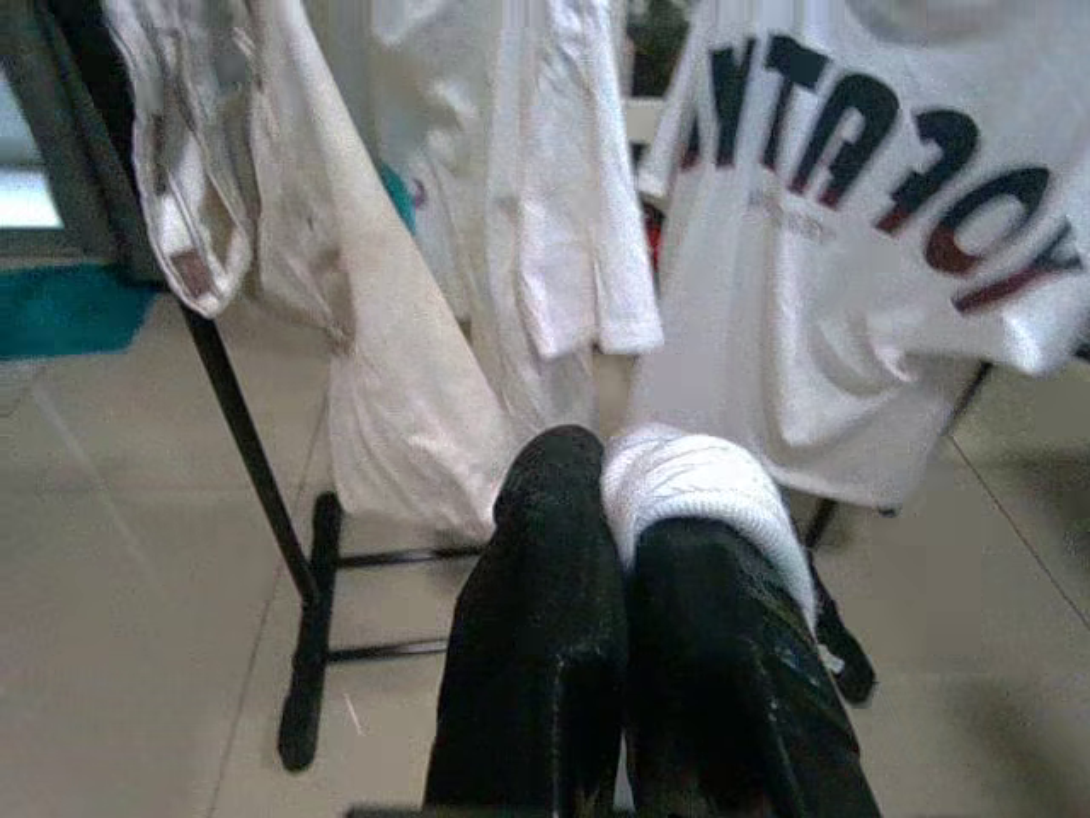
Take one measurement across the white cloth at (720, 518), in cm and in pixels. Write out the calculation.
Physical span ≈ 2.2 cm
Endpoints: (601, 480), (799, 544)
Apparent span = √((799 − 601)² + (544 − 480)²) = 208 px
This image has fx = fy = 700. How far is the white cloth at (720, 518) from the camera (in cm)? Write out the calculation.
Distance from the camera = focal length × physical span ÷ apparent span = 700 × 2.2 ÷ 208 = 7.4 cm
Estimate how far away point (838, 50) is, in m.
0.532
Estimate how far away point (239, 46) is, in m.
0.396
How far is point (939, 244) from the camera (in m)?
0.554
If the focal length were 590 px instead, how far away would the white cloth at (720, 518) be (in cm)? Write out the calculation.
Distance from the camera = focal length × physical span ÷ apparent span = 590 × 2.2 ÷ 208 = 6.2 cm
